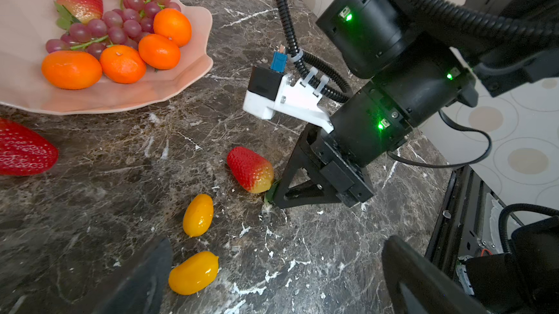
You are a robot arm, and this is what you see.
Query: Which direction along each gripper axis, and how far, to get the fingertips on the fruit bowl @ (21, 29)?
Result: My fingers reach the fruit bowl once I move 10.4 inches left, 2.8 inches up and 7.3 inches forward.
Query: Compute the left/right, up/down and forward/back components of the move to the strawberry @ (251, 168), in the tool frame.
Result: Measured from the fingertips in the end effector's frame, the strawberry @ (251, 168) lies 1.0 inches left, 2.3 inches down and 5.3 inches forward.
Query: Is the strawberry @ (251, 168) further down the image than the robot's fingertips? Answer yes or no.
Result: No.
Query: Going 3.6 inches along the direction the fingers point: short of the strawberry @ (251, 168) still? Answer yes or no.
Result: Yes
